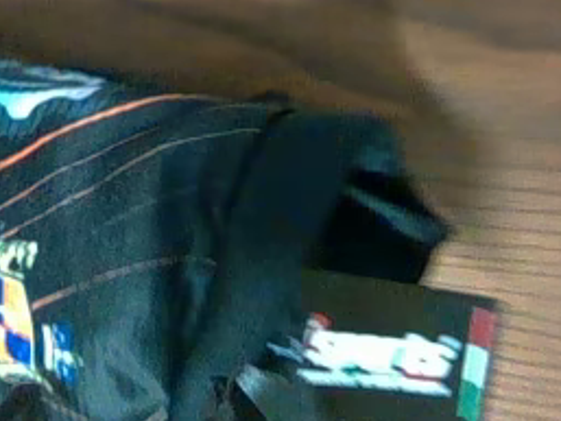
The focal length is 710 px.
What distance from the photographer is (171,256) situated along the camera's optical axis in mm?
141

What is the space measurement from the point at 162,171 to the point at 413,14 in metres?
0.08

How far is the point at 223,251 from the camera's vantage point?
137 millimetres

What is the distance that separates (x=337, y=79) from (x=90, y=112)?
0.07 metres

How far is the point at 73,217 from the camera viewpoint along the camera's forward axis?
15.4cm

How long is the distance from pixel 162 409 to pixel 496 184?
10.2cm

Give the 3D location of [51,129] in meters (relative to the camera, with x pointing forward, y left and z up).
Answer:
(0.161, 0.054, 0.019)

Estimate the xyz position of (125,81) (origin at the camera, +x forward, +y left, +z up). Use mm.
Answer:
(185, 41, 34)

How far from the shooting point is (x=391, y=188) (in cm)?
15.8

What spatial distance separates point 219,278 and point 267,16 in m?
0.08

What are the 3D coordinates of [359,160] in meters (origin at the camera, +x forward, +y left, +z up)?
(0.147, -0.015, 0.010)

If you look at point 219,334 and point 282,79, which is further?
point 282,79

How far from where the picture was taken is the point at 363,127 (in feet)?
0.48

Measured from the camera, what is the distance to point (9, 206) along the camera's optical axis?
0.532 feet

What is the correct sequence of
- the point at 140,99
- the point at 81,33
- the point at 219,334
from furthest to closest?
the point at 81,33 → the point at 140,99 → the point at 219,334

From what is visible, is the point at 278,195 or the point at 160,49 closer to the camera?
the point at 278,195

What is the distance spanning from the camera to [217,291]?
13.7 centimetres

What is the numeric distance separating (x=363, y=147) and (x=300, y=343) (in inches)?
1.60

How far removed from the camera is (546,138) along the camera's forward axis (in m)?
0.19

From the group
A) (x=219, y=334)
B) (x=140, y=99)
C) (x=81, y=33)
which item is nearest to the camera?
(x=219, y=334)

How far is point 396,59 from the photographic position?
0.19 metres

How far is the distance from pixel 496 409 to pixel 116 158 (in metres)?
0.12

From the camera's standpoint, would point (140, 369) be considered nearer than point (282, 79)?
Yes
